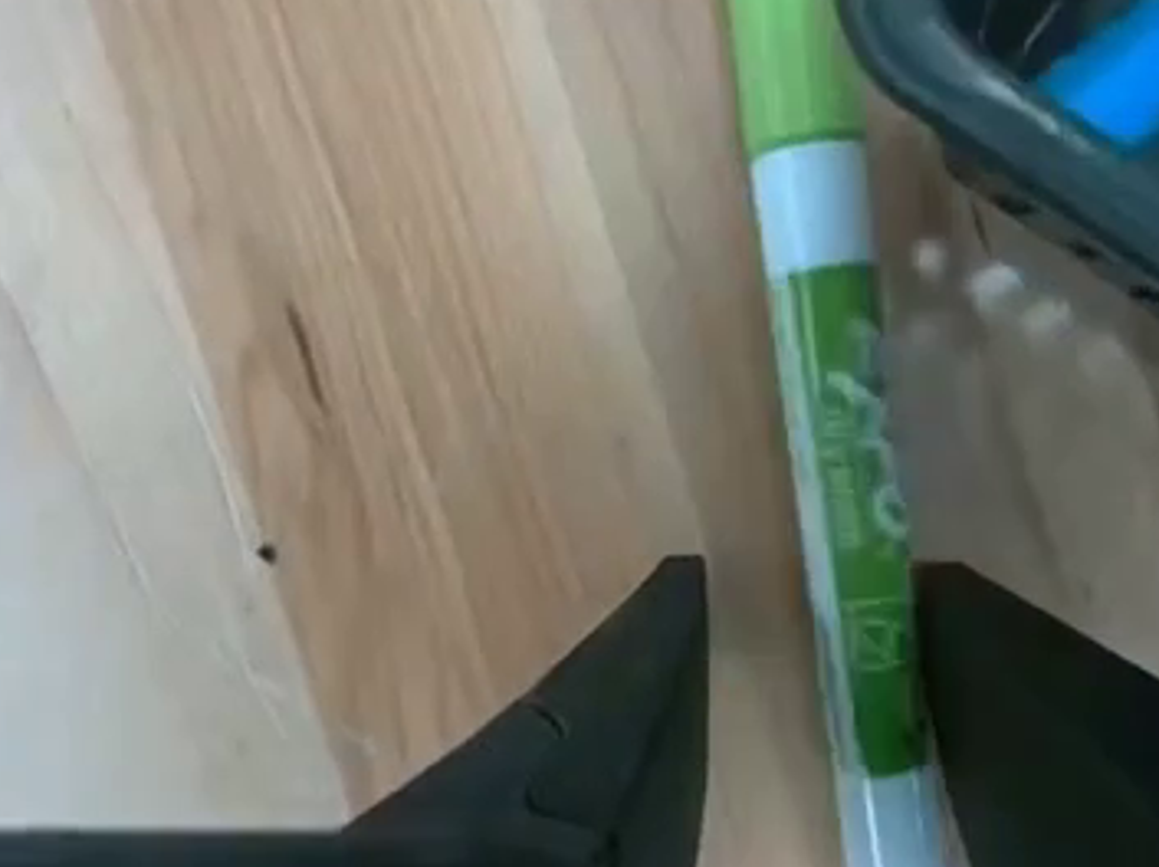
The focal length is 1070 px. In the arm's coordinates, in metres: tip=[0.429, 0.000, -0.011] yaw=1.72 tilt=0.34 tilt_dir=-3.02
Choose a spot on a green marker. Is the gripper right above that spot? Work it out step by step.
Green marker: pixel (835, 477)
Where the gripper would land: (817, 600)
Offset right in the image ≈ 0.001 m
Offset up in the image ≈ 0.014 m
Image right, in the arm's axes = (cos(yaw), sin(yaw)) = (cos(1.72), sin(1.72)) = (-0.149, 0.989)
Image up, in the arm's axes = (-sin(yaw), cos(yaw)) = (-0.989, -0.149)
Move = offset right × image right + offset up × image up = 0.001 × (-0.149, 0.989) + 0.014 × (-0.989, -0.149) = (-0.014, -0.001) m
New position = tip + move = (0.429, 0.000) + (-0.014, -0.001) = (0.415, -0.001) m
Distance to move = √((-0.014)² + (-0.001)²) = 0.014 m
Lined up (within 0.02 m)? 0.014 < 0.02, so yes
